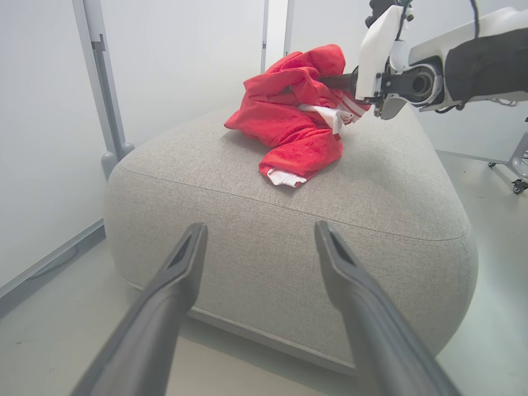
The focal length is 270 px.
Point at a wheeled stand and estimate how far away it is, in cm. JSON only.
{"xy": [520, 159], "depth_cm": 121.1}
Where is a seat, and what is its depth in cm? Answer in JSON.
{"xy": [381, 187], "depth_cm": 34.6}
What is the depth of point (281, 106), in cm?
36.7
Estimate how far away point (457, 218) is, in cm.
33.0
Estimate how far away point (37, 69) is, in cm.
48.3
